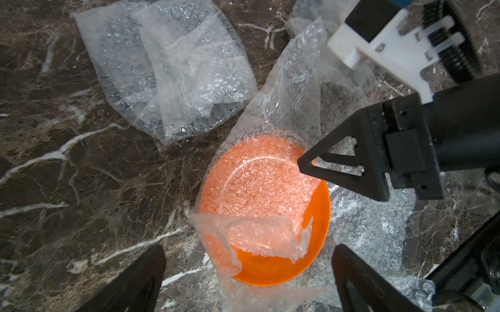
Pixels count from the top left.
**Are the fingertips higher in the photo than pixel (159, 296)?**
yes

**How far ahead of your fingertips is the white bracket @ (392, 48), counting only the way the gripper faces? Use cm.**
approximately 8.7 centimeters

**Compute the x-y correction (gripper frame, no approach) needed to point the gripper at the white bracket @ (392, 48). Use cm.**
right by 10.8 centimeters, up by 9.6 centimeters

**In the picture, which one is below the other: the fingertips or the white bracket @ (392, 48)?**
the fingertips

